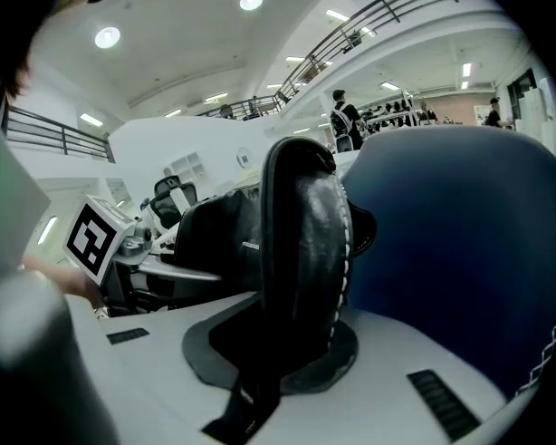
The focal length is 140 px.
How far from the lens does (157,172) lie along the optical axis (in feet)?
8.041

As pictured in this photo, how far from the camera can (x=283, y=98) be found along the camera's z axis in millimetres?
4306

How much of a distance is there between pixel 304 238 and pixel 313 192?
0.029 metres

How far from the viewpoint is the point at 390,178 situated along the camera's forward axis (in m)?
0.150

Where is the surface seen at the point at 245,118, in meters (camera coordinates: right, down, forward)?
(-1.207, -3.988, 4.424)

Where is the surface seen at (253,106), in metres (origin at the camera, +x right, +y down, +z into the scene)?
(-0.956, -4.581, 4.412)

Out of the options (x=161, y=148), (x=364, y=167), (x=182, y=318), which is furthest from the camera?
(x=161, y=148)

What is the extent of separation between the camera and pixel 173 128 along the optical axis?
7.944ft

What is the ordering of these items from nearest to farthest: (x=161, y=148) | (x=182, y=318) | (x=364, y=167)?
(x=182, y=318)
(x=364, y=167)
(x=161, y=148)

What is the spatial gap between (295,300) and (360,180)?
233 millimetres

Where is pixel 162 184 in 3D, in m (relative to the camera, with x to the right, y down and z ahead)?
(-1.082, -0.361, 1.031)

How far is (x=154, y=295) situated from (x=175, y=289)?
0.033m

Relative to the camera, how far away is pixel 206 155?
9.521ft

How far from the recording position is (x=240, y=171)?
332.9cm

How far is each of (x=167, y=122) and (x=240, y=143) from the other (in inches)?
77.77

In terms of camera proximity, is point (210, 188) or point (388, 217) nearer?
point (388, 217)

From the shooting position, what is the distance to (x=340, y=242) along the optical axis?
7.2 cm

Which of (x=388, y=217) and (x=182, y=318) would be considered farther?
(x=388, y=217)

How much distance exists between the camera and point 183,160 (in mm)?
2669

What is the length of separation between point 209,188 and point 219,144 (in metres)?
1.182

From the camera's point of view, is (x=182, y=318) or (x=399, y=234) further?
(x=399, y=234)

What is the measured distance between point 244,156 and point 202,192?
146.6cm

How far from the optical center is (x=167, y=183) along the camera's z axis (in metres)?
1.076
